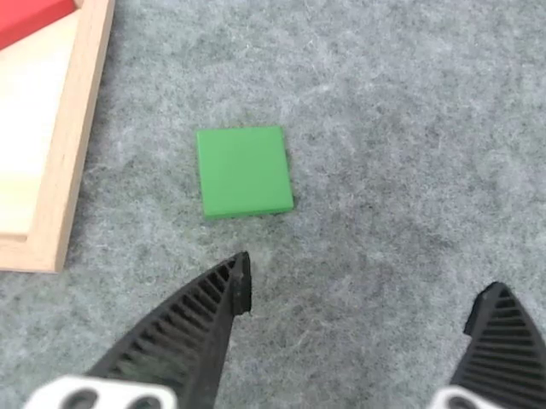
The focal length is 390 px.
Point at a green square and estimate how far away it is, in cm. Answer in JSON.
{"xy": [244, 170], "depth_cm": 15.6}
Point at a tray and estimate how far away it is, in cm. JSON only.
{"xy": [72, 145], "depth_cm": 14.6}
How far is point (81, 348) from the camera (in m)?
0.138
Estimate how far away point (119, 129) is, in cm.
16.1
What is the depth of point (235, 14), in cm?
18.4
